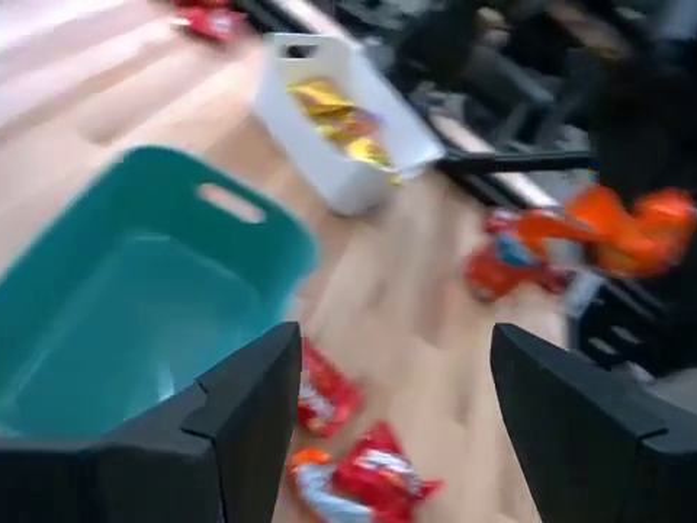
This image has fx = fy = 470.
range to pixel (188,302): 35 centimetres.
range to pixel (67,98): 40 centimetres.
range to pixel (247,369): 8 centimetres.
